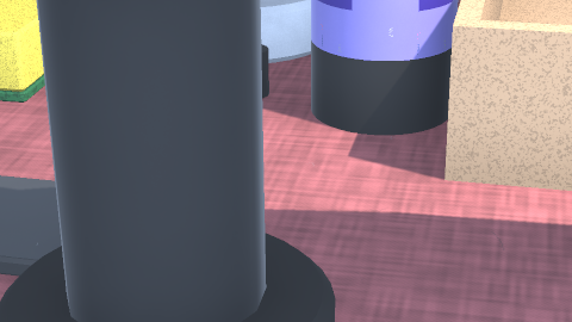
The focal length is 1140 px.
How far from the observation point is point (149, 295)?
1.113ft

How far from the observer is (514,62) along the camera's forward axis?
0.504m

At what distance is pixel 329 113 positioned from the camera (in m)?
0.594

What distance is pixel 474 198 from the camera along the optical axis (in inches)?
20.31

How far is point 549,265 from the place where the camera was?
45.9cm

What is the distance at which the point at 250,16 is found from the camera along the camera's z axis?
0.325 m

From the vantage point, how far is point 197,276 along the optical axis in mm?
340

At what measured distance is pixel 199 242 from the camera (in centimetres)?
33.6
